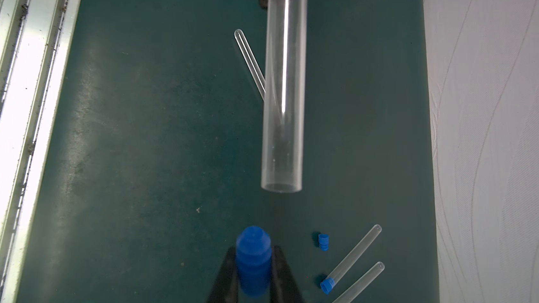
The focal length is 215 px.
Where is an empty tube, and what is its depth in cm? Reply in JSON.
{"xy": [249, 60], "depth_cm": 34.0}
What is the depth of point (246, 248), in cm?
8.2
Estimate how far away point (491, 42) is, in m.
0.477
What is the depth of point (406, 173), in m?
0.483
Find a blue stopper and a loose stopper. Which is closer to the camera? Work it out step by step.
Blue stopper: at (254, 259), depth ≈ 8.0 cm
Loose stopper: at (322, 241), depth ≈ 35.5 cm
Comparison: 8.0 < 35.5
Closer to the camera: blue stopper
